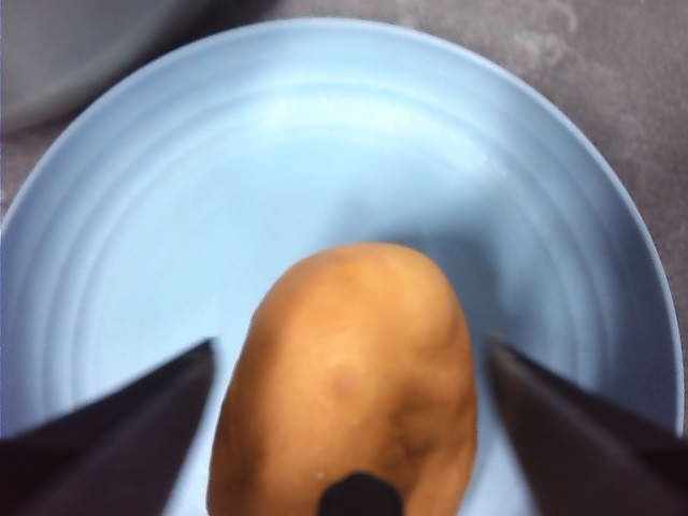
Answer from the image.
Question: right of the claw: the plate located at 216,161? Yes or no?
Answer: no

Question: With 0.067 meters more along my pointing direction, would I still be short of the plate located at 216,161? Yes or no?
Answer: no

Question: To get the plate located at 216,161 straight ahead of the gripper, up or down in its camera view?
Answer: up

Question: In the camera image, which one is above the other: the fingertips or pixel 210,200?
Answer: pixel 210,200

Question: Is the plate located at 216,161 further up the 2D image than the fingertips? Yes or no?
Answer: yes

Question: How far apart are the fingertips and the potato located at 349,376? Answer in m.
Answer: 0.038 meters

